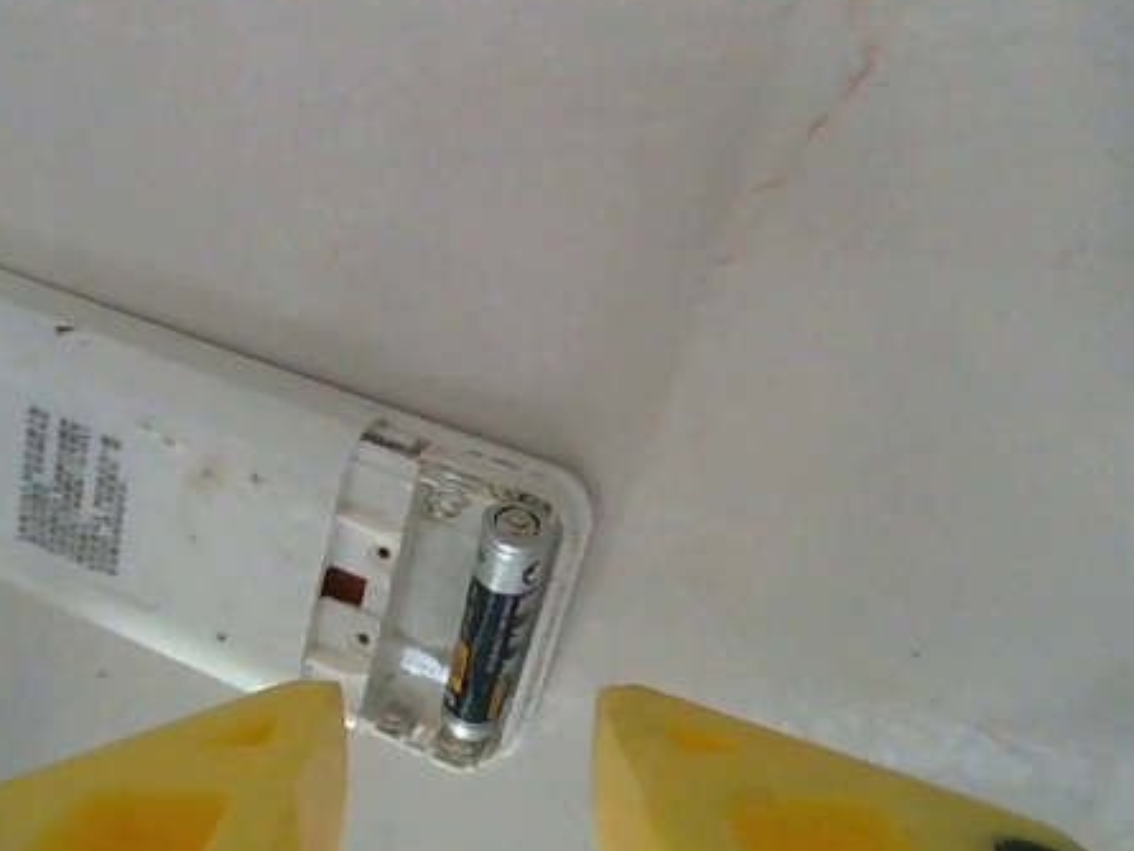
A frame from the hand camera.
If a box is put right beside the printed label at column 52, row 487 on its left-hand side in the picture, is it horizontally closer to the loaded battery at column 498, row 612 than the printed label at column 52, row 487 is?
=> no
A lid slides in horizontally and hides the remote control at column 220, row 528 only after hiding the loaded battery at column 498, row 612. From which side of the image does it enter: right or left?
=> right
